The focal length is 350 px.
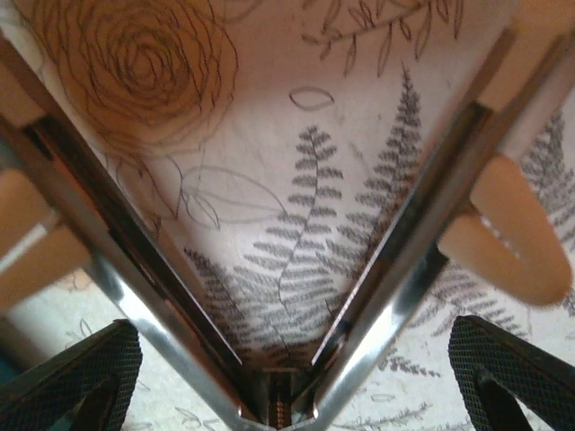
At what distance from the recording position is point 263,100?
2.90 inches

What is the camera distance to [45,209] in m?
0.06

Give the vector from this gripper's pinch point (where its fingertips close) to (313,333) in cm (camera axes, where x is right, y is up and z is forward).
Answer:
(0.6, -0.4, 1.3)

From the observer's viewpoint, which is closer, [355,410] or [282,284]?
[282,284]

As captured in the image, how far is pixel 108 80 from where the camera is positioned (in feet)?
0.23

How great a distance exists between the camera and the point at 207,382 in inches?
3.57

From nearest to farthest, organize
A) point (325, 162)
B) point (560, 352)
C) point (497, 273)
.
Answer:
point (497, 273) < point (325, 162) < point (560, 352)

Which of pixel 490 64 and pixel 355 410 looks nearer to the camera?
pixel 490 64

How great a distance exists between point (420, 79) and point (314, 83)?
0.073 feet

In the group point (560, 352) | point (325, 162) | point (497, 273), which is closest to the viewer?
point (497, 273)

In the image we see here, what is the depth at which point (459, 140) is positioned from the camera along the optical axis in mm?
70

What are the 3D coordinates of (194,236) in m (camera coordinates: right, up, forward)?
(-0.024, -0.005, 0.090)

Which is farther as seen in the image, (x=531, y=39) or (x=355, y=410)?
(x=355, y=410)

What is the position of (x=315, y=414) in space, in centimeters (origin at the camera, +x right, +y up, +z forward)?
(0.8, -5.6, 9.9)

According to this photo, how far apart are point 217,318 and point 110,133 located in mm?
59

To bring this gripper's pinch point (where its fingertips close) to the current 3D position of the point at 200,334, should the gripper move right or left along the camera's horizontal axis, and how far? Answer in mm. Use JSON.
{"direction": "left", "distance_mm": 25}

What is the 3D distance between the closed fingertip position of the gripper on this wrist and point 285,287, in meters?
0.01

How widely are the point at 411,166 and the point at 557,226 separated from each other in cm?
4.6

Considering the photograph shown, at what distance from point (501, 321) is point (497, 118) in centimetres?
7.4

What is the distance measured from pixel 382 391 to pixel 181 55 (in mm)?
124

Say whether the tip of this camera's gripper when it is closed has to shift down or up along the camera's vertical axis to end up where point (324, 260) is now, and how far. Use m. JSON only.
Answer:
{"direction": "up", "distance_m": 0.021}

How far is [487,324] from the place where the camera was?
88 millimetres

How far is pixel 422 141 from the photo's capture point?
0.08 m

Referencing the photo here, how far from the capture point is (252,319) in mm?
105

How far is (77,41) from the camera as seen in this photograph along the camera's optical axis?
0.07 meters

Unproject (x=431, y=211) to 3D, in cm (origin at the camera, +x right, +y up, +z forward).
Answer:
(2.9, 0.2, 7.1)
